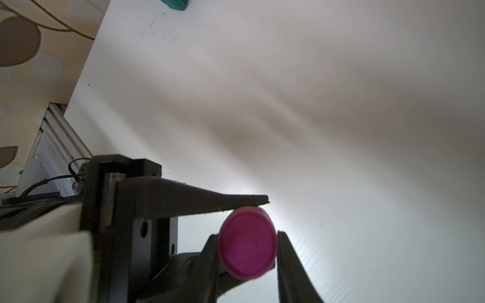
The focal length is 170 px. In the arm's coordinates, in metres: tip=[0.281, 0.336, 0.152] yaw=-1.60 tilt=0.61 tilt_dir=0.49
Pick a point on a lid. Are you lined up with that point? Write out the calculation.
Lid: at (247, 242)
Where the gripper would land if lowered straight down: (244, 246)
Offset right in the picture ≈ 0.006 m
Offset up in the picture ≈ 0.006 m
Picture right, in the arm's axes = (cos(yaw), sin(yaw)) = (cos(-1.60), sin(-1.60)) = (-0.029, -1.000)
Picture up, in the arm's axes = (-sin(yaw), cos(yaw)) = (1.000, -0.029)
Move = offset right * picture right + offset up * picture up = 0.006 * (-0.029, -1.000) + 0.006 * (1.000, -0.029) = (0.006, -0.006) m
Target = tip + move = (0.281, 0.336) + (0.006, -0.006) = (0.287, 0.330) m
Length of the move = sqrt(0.006^2 + (-0.006)^2) = 0.008 m
Lined up (within 0.02 m)? 0.008 < 0.02, so yes
